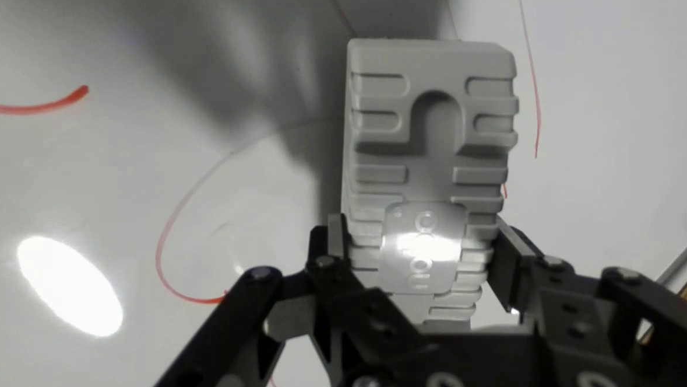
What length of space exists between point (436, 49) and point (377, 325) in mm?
87

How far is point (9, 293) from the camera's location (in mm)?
186

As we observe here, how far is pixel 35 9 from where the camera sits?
0.474ft

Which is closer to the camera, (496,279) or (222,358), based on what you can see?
(222,358)

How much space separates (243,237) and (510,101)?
0.143 metres

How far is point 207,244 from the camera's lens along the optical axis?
0.213 metres

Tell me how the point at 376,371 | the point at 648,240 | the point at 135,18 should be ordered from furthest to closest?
the point at 648,240, the point at 135,18, the point at 376,371

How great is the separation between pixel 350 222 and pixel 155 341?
0.144 m

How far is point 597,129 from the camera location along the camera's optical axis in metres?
0.302

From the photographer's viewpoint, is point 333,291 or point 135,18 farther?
point 135,18

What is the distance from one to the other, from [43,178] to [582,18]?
0.286 meters

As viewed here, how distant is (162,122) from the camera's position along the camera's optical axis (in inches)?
7.02

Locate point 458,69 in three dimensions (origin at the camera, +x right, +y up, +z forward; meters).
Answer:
(0.036, 0.039, 0.135)

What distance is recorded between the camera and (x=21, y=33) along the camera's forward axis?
14.6 centimetres

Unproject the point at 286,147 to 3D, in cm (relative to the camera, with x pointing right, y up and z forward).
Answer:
(-2.7, 2.2, 20.6)

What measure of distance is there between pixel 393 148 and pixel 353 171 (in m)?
0.015

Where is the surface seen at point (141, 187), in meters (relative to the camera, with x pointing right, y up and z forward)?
(-0.088, 0.003, 0.187)

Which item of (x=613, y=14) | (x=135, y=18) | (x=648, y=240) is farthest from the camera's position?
(x=648, y=240)

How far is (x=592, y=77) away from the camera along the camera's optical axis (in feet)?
0.901

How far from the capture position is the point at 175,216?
0.199 m

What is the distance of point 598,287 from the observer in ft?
0.407

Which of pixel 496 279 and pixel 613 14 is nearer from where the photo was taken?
pixel 496 279

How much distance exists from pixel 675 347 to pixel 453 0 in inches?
6.68
